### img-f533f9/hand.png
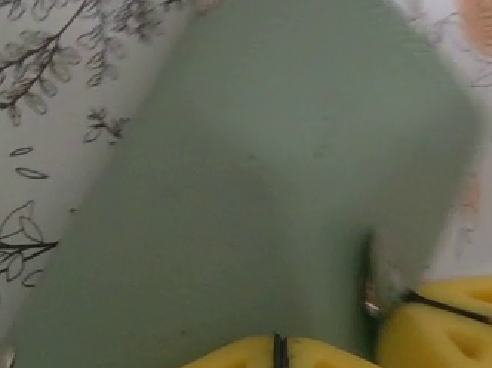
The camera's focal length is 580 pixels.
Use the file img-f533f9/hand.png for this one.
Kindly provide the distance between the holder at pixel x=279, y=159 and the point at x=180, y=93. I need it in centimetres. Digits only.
2.7
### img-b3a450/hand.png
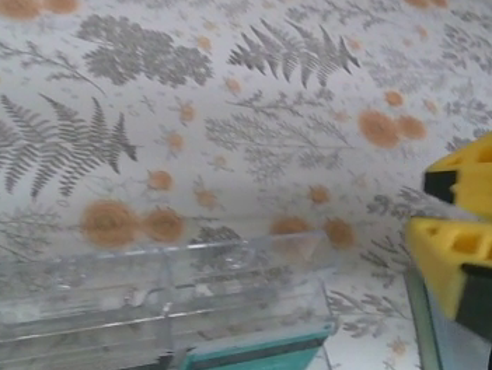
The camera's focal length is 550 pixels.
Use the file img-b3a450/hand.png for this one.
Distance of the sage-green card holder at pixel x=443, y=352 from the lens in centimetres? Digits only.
42.4
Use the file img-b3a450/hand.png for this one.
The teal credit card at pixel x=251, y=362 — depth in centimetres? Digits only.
31.8
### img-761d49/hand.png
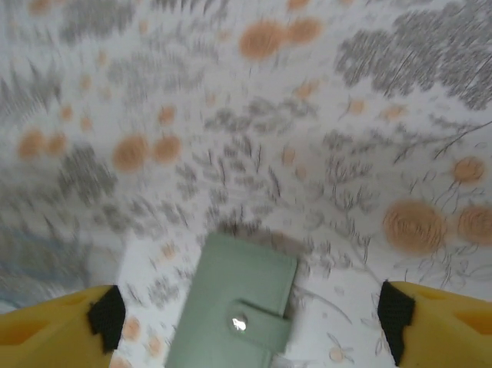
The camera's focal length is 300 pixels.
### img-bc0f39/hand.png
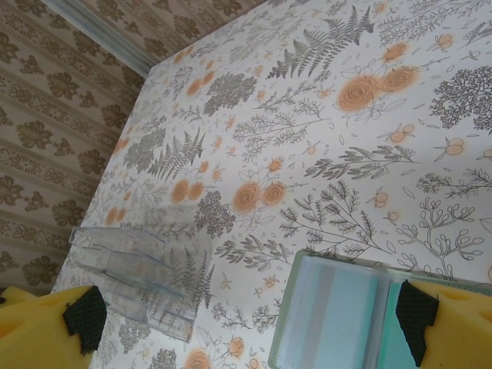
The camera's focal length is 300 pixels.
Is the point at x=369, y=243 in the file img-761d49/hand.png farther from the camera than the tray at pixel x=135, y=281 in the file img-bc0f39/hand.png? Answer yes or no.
no
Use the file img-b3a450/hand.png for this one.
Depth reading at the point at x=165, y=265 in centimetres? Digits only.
39.5
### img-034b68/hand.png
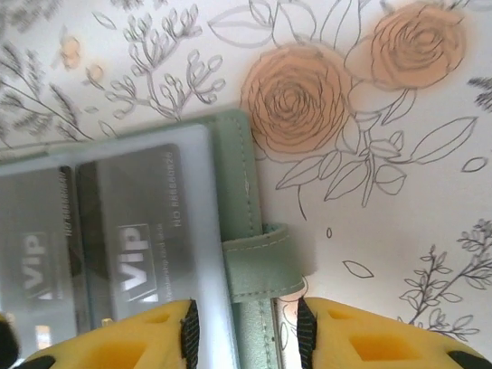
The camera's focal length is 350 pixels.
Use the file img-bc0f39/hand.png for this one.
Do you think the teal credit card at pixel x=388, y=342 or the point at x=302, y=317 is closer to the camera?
teal credit card at pixel x=388, y=342
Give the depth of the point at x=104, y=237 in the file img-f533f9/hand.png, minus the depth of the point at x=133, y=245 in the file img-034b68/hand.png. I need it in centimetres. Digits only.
-2.5
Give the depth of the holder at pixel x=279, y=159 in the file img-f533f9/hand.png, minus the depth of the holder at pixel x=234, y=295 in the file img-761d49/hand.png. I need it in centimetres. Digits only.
-9.0
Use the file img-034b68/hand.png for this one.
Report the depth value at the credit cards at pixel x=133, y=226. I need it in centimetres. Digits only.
13.8
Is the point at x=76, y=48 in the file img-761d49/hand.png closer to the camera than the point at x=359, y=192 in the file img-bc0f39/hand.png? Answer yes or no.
no
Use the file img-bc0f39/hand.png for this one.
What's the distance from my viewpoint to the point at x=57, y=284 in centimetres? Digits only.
63.9
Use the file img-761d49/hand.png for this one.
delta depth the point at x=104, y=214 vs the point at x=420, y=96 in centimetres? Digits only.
5.4
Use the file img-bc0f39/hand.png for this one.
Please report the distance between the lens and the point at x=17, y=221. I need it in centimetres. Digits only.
65.4
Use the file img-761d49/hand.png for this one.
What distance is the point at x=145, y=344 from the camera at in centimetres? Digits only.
24.0
